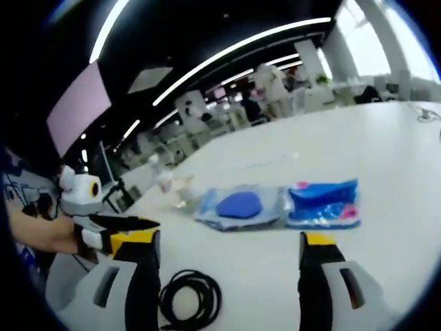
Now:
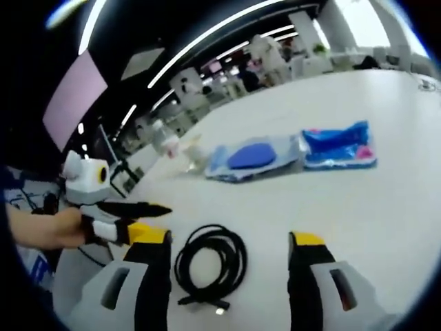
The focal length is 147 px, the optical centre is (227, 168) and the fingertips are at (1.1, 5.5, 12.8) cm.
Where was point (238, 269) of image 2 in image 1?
[211, 310]
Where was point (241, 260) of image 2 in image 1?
[216, 303]
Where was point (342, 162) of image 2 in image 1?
[325, 222]
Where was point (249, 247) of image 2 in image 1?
[224, 291]
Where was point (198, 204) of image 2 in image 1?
[185, 245]
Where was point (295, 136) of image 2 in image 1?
[282, 190]
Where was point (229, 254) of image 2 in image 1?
[206, 295]
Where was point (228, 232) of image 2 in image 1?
[208, 278]
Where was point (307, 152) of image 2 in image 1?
[291, 210]
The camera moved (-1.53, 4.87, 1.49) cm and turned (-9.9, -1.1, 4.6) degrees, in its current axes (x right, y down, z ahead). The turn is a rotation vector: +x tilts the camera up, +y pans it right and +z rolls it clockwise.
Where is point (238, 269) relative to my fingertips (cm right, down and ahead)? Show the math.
Same point in image 1: (211, 310)
Lens distortion: too large to triangulate
Estimated depth ≈ 14.0 cm
Right of the camera ≈ 1.2 cm
Down from the camera ≈ 11.8 cm
From the fingertips = (right, down, depth) - fingertips = (1.2, 11.8, 14.0) - (1.1, 5.5, 12.8) = (0.1, 6.3, 1.2) cm
Would the fingertips close on that exact spot? no
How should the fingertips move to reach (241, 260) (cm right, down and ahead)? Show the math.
Same point in image 1: (216, 303)
Lens distortion: too large to triangulate
Estimated depth ≈ 14.8 cm
Right of the camera ≈ 1.6 cm
Down from the camera ≈ 10.9 cm
From the fingertips = (right, down, depth) - fingertips = (1.6, 10.9, 14.8) - (1.1, 5.5, 12.8) = (0.5, 5.4, 2.0) cm
Would the fingertips close on that exact spot? no
